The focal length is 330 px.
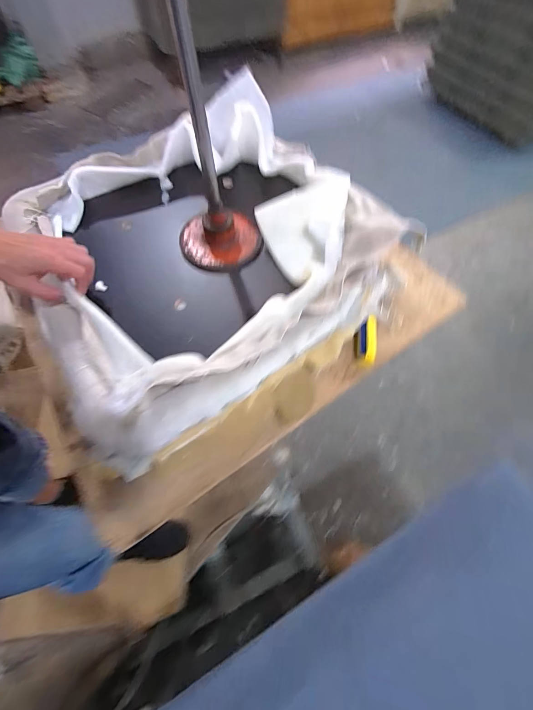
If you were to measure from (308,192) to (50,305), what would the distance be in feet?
1.472

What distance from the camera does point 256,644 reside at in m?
0.646

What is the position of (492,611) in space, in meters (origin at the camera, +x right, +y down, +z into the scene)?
(0.422, 0.473, 0.648)

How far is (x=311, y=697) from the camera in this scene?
0.594 meters

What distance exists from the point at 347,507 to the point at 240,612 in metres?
0.596

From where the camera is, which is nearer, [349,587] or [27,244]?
[27,244]

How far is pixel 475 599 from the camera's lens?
0.665 meters

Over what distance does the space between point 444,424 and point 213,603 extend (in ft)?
4.120

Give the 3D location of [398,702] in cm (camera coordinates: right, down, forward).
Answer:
(22.3, 57.6, 60.1)

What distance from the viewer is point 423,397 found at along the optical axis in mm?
1763

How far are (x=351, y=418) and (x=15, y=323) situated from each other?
62.81 inches

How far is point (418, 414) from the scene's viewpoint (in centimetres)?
170.2

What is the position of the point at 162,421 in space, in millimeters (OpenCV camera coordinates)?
(-128, 79, 424)

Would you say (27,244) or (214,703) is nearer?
(27,244)

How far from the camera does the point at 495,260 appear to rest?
6.652 feet

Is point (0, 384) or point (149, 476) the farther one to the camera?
point (0, 384)

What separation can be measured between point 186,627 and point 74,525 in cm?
84.0

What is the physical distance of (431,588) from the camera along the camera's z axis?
2.247 feet

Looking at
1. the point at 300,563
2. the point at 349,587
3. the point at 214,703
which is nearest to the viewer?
the point at 214,703

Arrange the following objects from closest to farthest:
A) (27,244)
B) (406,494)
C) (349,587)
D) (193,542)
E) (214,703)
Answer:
(27,244)
(214,703)
(349,587)
(193,542)
(406,494)

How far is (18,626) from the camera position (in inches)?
42.50

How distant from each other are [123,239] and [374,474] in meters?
1.484

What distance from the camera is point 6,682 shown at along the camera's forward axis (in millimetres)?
1014
